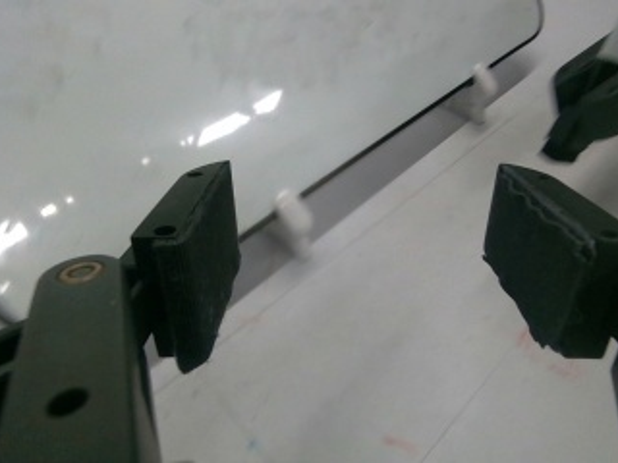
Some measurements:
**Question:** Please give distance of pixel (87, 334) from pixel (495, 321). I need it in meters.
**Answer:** 0.180 meters.

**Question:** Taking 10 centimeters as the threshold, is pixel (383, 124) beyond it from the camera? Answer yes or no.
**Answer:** Yes.

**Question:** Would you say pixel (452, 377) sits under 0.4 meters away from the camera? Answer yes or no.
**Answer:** Yes.

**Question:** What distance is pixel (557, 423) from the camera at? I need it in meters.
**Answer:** 0.165 meters.

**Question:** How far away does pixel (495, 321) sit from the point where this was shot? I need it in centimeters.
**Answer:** 19.4 centimeters.

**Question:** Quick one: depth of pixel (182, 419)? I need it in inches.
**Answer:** 6.6 inches.

